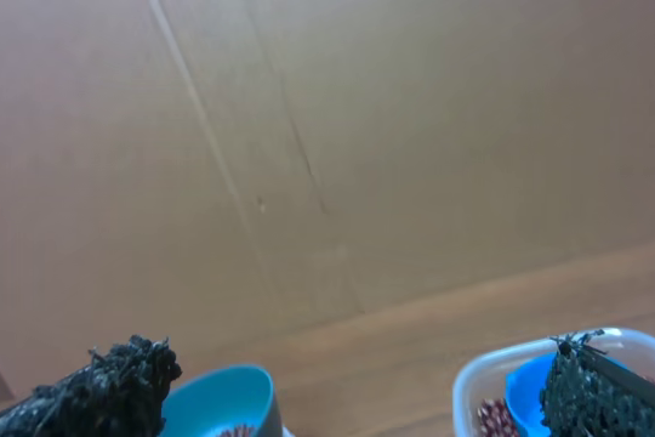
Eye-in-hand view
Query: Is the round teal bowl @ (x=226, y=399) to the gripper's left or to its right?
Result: Hmm, left.
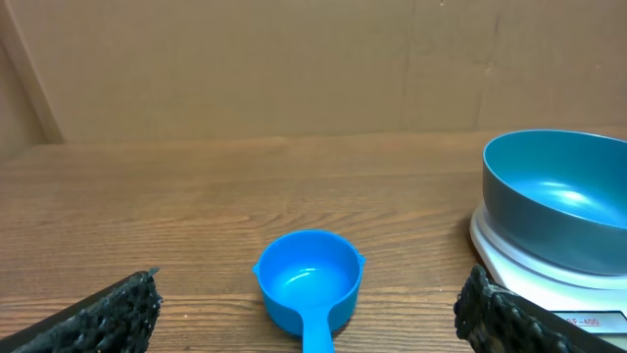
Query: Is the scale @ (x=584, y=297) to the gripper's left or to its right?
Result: Hmm, right.
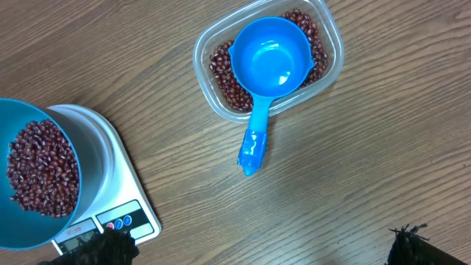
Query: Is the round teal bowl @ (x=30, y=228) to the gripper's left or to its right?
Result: Hmm, left.
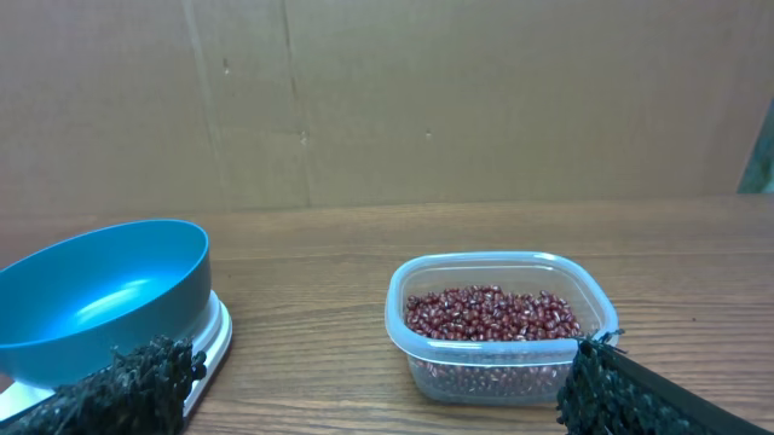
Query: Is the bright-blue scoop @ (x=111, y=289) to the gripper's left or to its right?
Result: Hmm, left.
